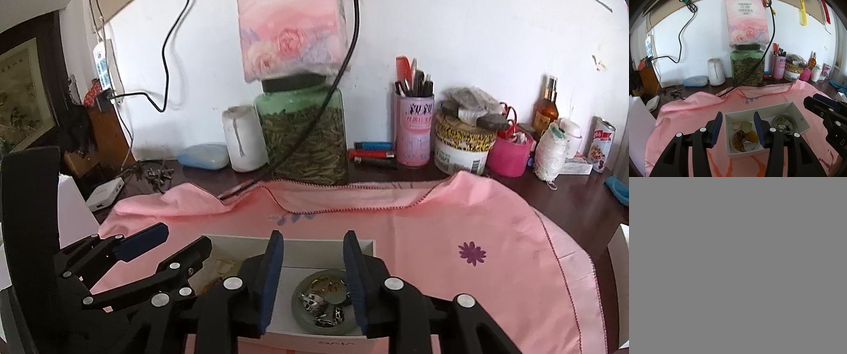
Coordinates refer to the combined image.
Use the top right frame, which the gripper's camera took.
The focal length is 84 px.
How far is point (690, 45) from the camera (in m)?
0.307
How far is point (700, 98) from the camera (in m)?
0.243
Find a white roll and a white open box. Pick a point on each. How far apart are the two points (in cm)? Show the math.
White roll: at (715, 73), depth: about 33.5 cm
White open box: at (804, 122), depth: about 14.3 cm
Offset across the image: about 29.4 cm
Depth offset = 33.5 - 14.3 = 19.2 cm
Straight-line distance = sqrt(offset across the image^2 + depth offset^2) = sqrt(29.4^2 + 19.2^2) = 35.1 cm
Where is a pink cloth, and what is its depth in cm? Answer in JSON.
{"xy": [690, 117], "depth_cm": 22.7}
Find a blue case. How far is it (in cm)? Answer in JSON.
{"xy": [695, 81], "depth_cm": 38.0}
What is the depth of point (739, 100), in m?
0.281
